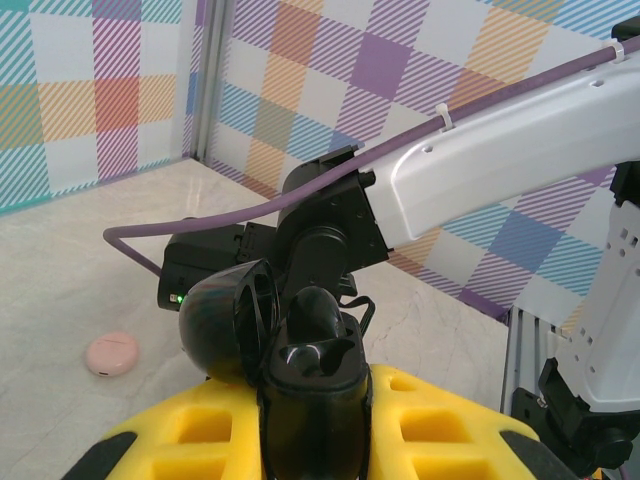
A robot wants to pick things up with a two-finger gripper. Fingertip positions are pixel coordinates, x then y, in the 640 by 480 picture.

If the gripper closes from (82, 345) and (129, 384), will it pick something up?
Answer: Yes

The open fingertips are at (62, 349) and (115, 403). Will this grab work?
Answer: No

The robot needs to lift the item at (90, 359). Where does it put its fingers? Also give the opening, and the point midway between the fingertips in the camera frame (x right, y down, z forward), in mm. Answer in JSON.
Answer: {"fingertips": [[73, 364], [149, 354]], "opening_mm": 72, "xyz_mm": [-213, 124, 411]}

